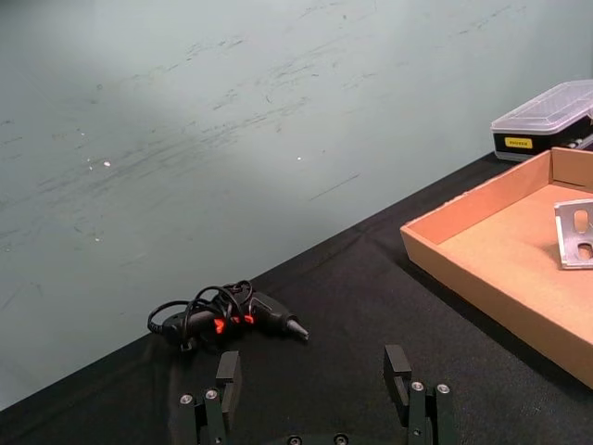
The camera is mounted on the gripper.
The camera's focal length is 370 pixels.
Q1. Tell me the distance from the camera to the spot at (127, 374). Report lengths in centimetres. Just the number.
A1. 38.7

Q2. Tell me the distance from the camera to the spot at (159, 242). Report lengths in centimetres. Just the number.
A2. 70.0

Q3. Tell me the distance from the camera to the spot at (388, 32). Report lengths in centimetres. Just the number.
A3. 70.8

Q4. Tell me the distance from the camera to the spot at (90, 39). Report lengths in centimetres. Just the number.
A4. 56.9

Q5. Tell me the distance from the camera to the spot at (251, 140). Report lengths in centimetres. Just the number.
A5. 69.2

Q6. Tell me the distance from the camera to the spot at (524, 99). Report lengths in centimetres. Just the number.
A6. 85.8

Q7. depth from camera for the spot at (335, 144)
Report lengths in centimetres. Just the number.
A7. 74.7

